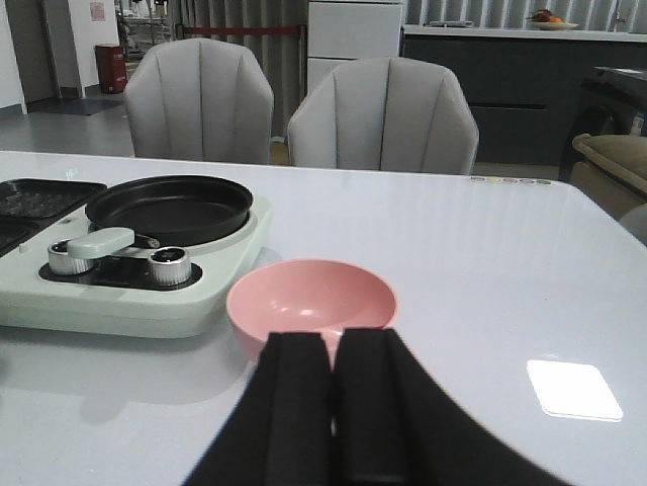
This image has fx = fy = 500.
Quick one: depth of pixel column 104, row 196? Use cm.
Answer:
Roughly 52.8 cm from the viewpoint.
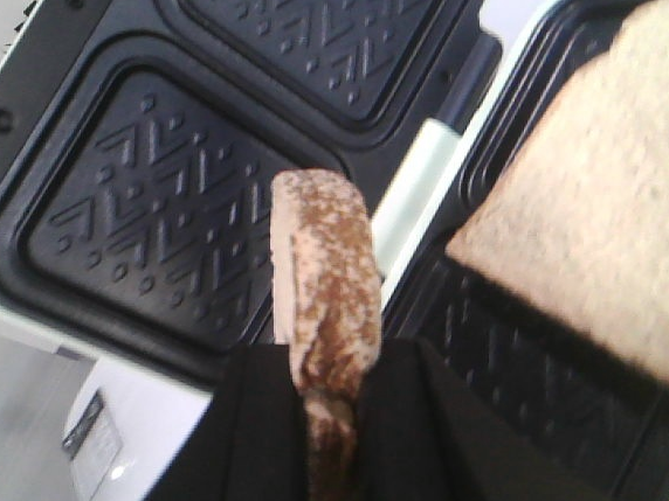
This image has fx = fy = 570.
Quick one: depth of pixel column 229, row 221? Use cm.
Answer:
Roughly 25.6 cm from the viewpoint.
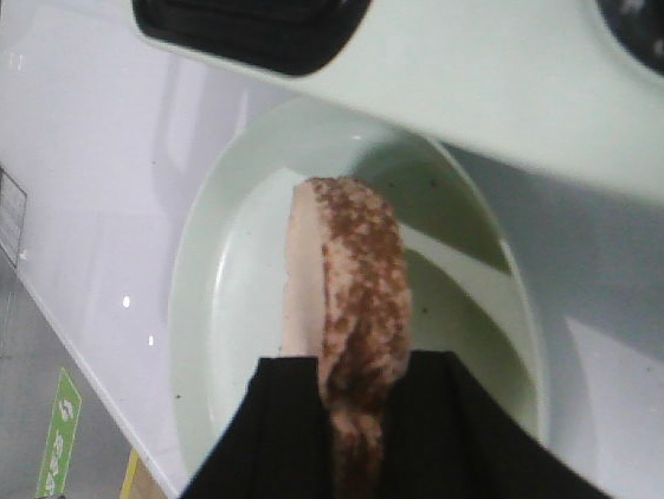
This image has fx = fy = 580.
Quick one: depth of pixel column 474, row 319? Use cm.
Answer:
Roughly 17.3 cm from the viewpoint.
